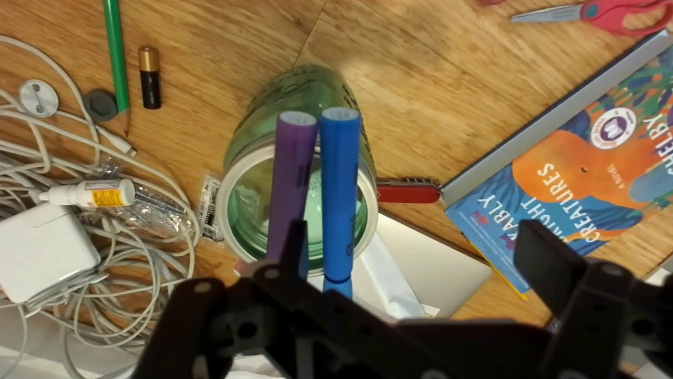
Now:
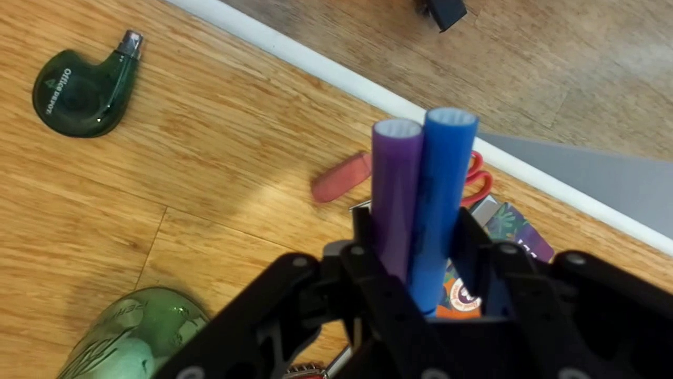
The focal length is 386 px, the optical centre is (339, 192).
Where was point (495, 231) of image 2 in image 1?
[667, 64]
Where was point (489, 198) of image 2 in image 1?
[663, 33]
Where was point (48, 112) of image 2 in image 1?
out of view
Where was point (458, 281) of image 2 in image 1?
[606, 115]
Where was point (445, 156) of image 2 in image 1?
moved
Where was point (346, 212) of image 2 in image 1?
[504, 24]
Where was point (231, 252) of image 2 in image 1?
[383, 47]
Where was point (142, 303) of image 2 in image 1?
[308, 72]
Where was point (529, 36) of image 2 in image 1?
out of view
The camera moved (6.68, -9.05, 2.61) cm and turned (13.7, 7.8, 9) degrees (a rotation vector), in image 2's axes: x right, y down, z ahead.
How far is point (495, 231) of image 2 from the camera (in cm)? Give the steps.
Match in image 1: (667, 64)
Lens distortion: small
With the camera's turn undone = (667, 64) rotated by (-13.7, -7.8, -9) degrees = (557, 129)
Disparity in y = 129 − 231 = -102 px
Pixels from centre = 129 − 192 = -63 px
Depth = (focal length × move down − pixels from centre × move ahead) ÷ disparity = (386 × (-9.05) − (-63) × 2.61) ÷ (-102) = (-3493.3 − (-164.43)) ÷ (-102) = -3328.87 ÷ (-102) = 32.6 cm
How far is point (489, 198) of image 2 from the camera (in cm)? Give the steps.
Match in image 1: (663, 33)
Lens distortion: small
With the camera's turn undone = (663, 33) rotated by (-13.7, -7.8, -9) degrees = (546, 105)
Disparity in y = 105 − 198 = -93 px
Pixels from centre = 105 − 192 = -87 px
Depth = (focal length × move down − pixels from centre × move ahead) ÷ disparity = (386 × (-9.05) − (-87) × 2.61) ÷ (-93) = (-3493.3 − (-227.07)) ÷ (-93) = -3266.23 ÷ (-93) = 35.1 cm
